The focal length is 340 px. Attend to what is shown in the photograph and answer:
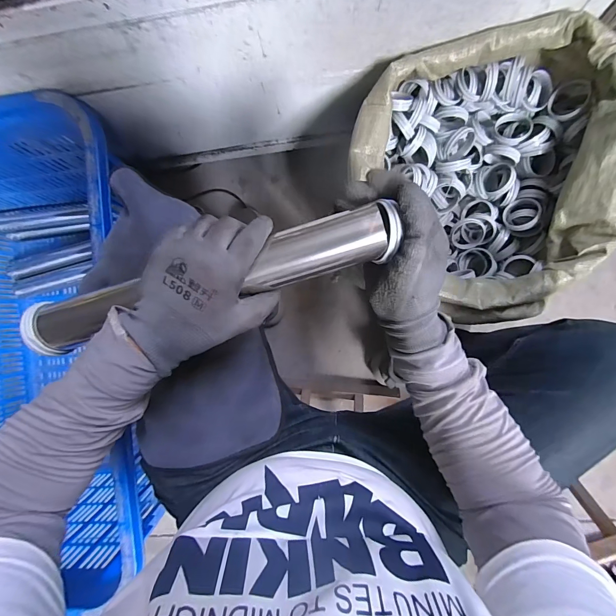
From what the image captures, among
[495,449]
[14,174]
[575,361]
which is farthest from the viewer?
[14,174]

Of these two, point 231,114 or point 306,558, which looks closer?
point 306,558

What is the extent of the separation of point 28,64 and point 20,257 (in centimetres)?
62.4

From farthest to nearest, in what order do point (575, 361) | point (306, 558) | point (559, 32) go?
point (559, 32) > point (575, 361) > point (306, 558)

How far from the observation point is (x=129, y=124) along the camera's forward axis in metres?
0.64

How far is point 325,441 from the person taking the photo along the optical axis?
416mm

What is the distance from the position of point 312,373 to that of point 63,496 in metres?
0.61

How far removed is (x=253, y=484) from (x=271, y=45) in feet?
1.88

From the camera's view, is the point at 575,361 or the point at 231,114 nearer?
the point at 575,361

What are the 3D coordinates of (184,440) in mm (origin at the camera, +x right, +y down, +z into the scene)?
(-148, 158, 401)

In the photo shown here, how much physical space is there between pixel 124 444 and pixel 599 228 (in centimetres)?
79.7

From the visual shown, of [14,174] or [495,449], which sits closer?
[495,449]

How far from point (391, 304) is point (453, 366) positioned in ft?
0.29

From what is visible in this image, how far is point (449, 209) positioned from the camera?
639 millimetres

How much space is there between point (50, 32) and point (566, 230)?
30.75 inches

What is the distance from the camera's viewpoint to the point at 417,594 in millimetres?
235

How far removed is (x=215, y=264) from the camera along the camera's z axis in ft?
0.90

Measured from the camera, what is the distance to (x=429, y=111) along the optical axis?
57.0cm

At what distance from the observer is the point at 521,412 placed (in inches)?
16.18

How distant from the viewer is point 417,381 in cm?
34.9

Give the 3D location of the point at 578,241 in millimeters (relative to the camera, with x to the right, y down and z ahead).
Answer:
(425, -105, 530)

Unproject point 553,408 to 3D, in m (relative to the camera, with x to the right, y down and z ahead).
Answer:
(0.290, 0.118, 0.395)

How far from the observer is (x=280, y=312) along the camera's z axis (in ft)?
2.78
